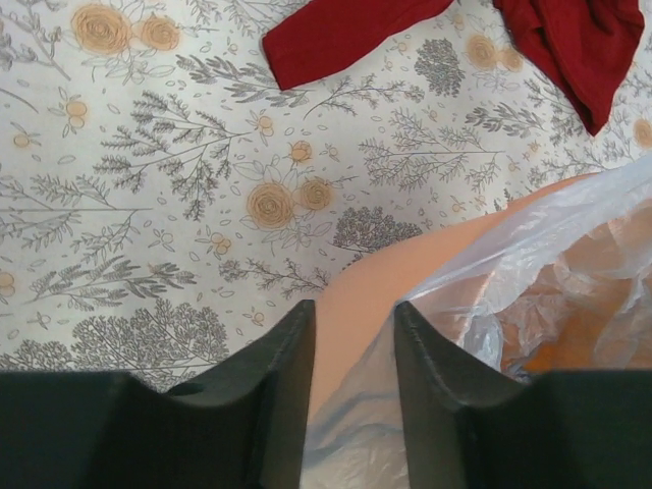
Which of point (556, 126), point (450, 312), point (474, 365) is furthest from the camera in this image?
point (556, 126)

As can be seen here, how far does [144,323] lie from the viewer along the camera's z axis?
33.7 cm

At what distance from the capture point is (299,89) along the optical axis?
1.280 ft

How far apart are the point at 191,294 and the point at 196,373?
60mm

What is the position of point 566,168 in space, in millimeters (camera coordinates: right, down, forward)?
(279, -88, 483)

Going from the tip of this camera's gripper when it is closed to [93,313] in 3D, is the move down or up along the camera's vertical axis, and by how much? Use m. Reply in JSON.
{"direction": "down", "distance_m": 0.029}

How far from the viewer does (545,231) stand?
16.4cm

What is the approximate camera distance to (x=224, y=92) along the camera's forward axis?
370 mm

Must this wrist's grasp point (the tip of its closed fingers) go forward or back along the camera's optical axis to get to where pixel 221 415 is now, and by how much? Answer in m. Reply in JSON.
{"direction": "back", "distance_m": 0.102}

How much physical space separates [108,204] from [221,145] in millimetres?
96

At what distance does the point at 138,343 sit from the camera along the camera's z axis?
0.335m

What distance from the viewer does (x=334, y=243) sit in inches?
15.28

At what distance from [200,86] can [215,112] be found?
24mm

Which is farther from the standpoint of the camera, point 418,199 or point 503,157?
point 503,157

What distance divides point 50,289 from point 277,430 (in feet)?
1.006

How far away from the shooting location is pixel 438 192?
426mm

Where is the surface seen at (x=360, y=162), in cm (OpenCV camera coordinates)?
(3.2, -7.5, 40.2)

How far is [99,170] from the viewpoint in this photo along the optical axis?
1.105 ft

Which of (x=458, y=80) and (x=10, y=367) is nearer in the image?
(x=10, y=367)

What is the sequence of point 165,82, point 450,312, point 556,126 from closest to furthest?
point 450,312 < point 165,82 < point 556,126

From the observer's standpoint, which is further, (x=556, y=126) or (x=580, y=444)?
(x=556, y=126)

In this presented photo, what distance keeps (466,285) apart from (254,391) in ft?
0.332

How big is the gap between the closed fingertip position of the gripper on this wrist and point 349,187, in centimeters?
25.8

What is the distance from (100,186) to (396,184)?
245 mm

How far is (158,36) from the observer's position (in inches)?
14.09

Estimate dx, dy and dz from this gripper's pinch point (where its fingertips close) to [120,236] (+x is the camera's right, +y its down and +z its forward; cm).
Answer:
(-16.2, -2.6, 18.9)

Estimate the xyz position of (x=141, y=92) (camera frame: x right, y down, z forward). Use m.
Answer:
(-0.142, -0.118, 0.350)
